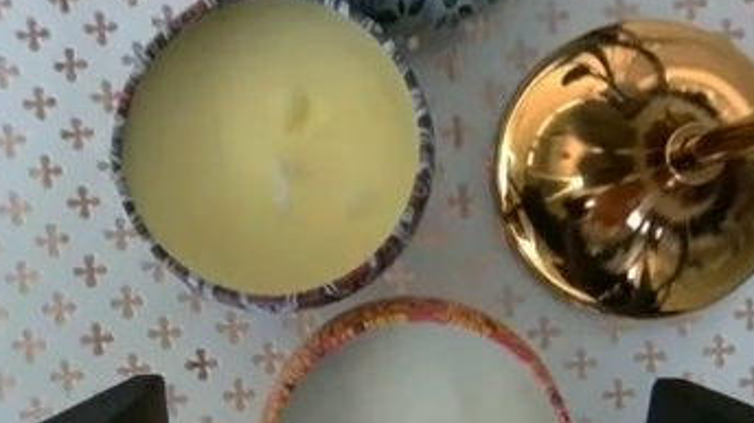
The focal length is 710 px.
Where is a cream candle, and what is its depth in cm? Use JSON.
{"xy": [270, 126], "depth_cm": 13.4}
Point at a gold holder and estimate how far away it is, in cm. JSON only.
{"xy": [645, 134], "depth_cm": 14.7}
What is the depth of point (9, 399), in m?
0.167
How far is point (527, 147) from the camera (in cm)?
15.6
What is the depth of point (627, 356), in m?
0.165
